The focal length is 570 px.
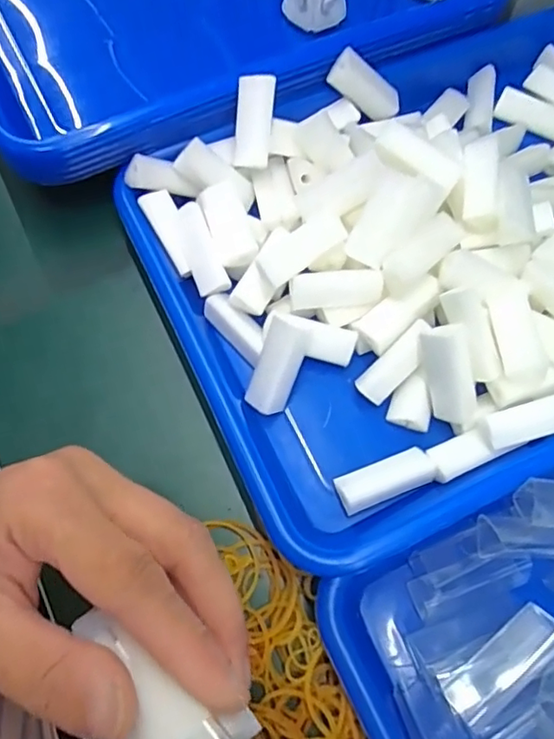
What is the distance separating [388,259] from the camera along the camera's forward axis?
279 mm

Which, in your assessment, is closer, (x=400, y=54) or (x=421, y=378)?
(x=421, y=378)

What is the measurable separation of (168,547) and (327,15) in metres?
0.33

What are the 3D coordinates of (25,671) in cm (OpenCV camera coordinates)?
(-6.7, 8.0, 15.3)

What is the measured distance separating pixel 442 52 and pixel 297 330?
221 mm

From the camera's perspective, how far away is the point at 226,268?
292 mm

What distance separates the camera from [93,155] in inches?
11.97

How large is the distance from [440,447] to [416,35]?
0.810 ft

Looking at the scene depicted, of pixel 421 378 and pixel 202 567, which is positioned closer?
pixel 202 567

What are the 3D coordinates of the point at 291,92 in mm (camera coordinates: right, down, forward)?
(8, -159, 329)

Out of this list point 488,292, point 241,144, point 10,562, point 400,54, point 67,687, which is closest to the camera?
point 67,687

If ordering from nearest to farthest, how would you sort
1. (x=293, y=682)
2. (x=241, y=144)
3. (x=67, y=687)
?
(x=67, y=687), (x=293, y=682), (x=241, y=144)

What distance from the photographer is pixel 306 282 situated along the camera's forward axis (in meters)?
0.28

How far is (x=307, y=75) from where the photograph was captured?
0.33 metres

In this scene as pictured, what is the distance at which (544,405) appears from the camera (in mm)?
261

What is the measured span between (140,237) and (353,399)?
0.14 m

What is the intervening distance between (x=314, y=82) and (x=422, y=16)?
7.7 cm

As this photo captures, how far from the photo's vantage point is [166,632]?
0.15 meters

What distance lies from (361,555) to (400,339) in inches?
4.07

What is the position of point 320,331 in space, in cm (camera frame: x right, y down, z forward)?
(2.1, -1.8, 28.1)

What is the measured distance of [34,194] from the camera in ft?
1.06

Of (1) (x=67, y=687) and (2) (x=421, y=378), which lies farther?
(2) (x=421, y=378)

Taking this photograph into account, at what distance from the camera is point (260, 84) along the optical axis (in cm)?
30.1
